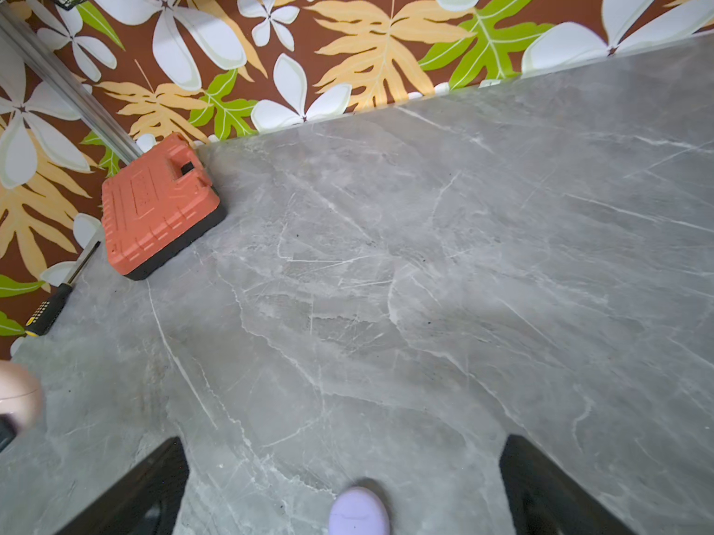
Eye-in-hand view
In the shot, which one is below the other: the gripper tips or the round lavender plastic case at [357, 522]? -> The round lavender plastic case at [357, 522].
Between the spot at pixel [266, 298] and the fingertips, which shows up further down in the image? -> The fingertips.
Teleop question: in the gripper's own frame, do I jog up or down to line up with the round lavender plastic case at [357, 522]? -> Down.
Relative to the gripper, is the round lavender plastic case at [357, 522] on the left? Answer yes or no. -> No.
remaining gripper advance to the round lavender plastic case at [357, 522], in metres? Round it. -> 0.08 metres.
